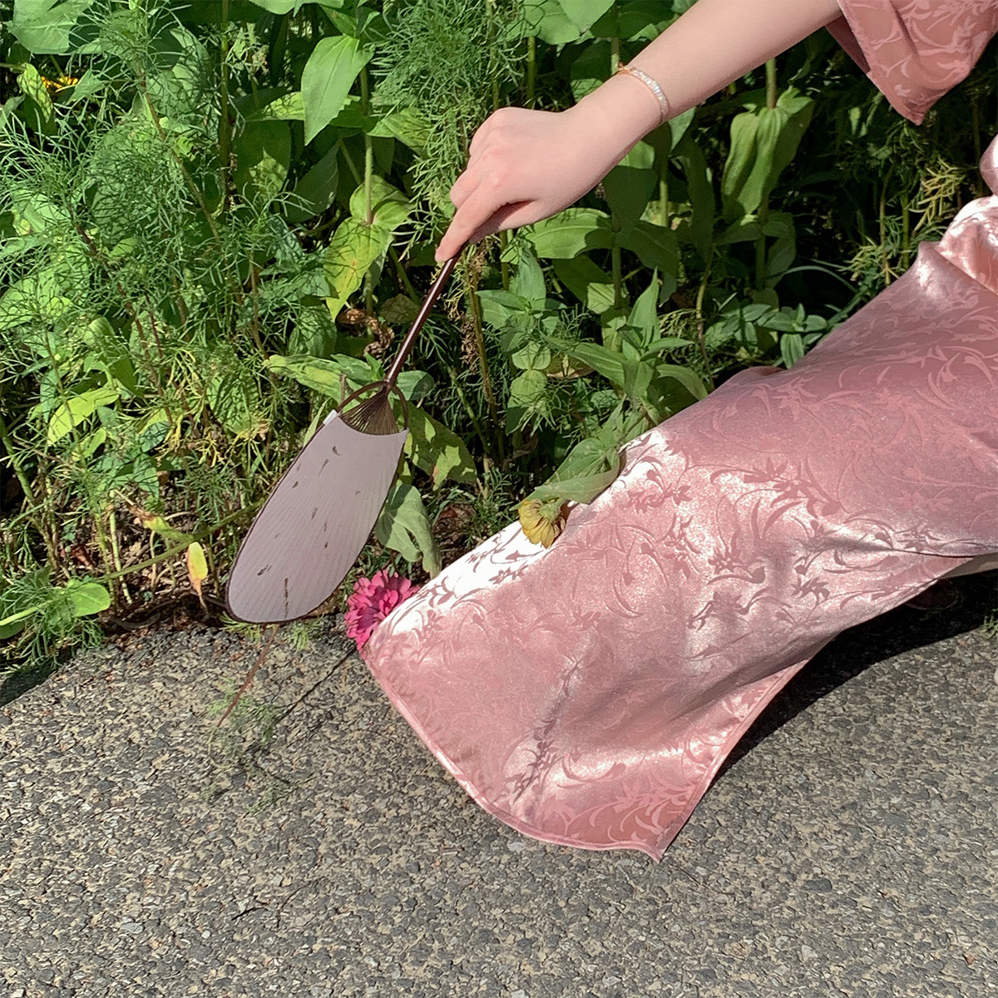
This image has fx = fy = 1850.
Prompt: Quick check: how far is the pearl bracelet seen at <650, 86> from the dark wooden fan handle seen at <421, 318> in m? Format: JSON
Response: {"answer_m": 0.24}

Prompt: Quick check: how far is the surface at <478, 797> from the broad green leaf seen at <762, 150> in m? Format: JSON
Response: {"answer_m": 0.66}

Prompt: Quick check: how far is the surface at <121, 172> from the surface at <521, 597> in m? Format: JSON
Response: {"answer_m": 0.49}

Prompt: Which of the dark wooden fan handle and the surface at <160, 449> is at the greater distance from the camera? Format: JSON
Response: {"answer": "surface at <160, 449>"}

